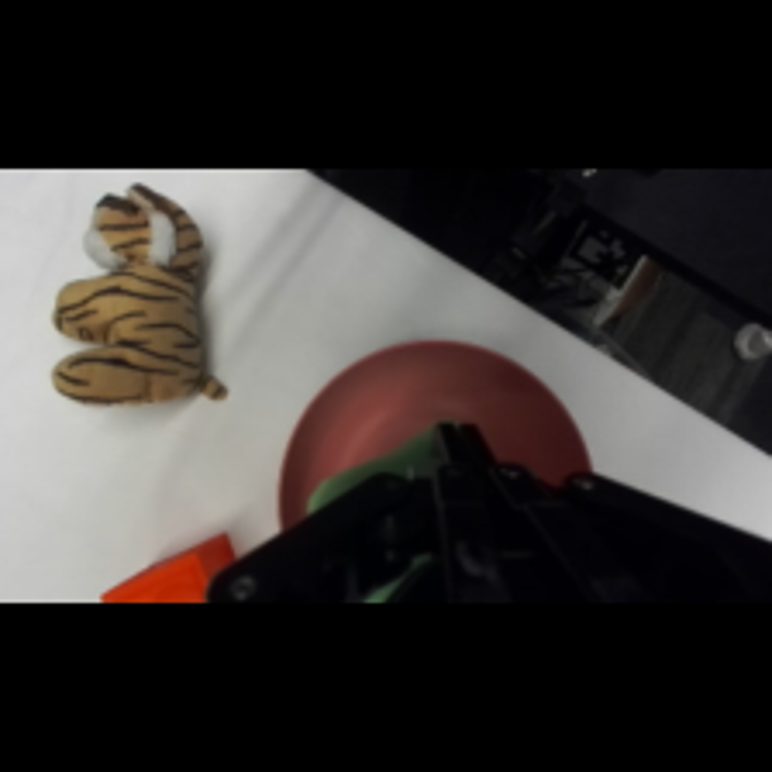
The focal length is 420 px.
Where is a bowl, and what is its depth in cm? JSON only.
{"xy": [432, 404], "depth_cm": 27.6}
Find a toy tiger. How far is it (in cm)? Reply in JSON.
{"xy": [136, 301], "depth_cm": 23.3}
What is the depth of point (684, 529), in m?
0.097
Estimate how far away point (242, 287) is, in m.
0.292
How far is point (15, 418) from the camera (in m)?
0.276
